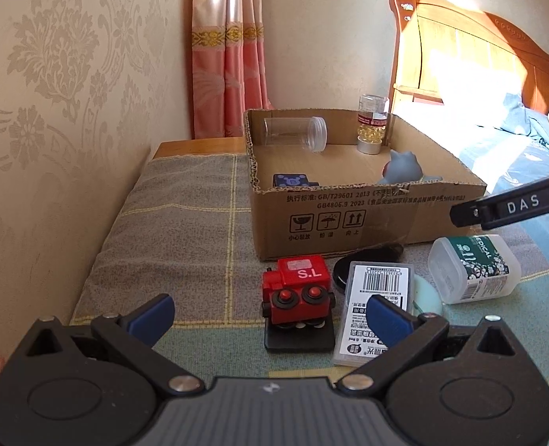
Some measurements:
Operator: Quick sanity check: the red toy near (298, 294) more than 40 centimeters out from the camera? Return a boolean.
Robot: False
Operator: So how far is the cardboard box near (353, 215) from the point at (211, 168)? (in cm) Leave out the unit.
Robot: 23.0
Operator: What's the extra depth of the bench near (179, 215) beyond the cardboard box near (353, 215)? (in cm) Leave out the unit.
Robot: 6.3
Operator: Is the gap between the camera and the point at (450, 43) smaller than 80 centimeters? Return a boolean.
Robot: False
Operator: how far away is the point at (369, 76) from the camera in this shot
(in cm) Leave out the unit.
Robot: 136.5
